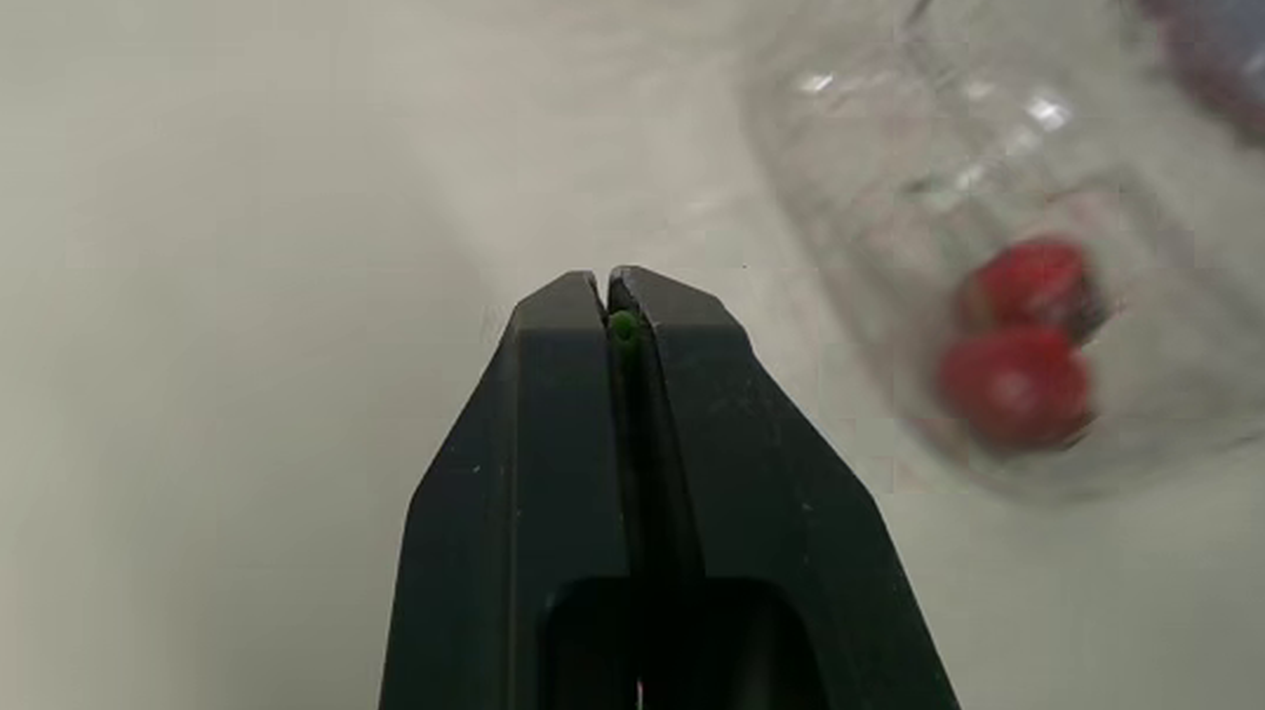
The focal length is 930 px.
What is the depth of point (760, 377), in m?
0.073
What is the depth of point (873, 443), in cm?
20.1
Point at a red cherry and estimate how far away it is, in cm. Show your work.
Location: (1016, 382)
Opposite edges: (1015, 327), (1015, 447)
Span in pixels = 447 - 327 = 120 px
Real span ≈ 2.7 cm
Distance = focal length · real span / span in pixels = 930 · 2.7 / 120 = 20.9 cm
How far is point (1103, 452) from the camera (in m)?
0.226
